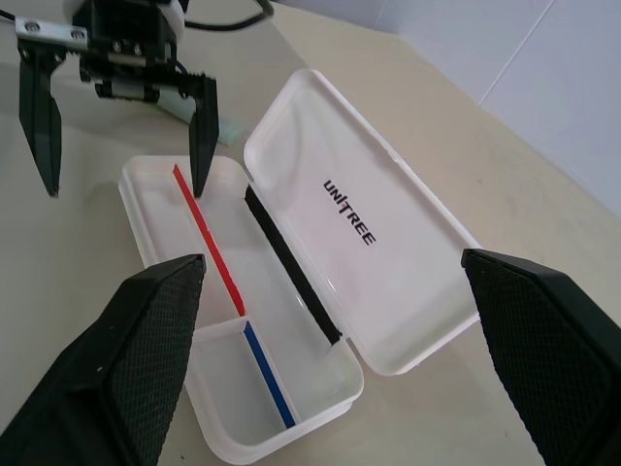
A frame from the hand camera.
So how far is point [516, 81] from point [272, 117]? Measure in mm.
about 635 millimeters
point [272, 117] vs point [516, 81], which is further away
point [516, 81]
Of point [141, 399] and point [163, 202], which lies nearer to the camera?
point [141, 399]
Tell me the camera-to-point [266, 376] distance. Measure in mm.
about 201 millimeters
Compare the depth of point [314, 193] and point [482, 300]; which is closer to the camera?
point [482, 300]
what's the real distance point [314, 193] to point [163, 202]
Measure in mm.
about 104 millimeters
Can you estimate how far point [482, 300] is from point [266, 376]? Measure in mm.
about 139 millimeters
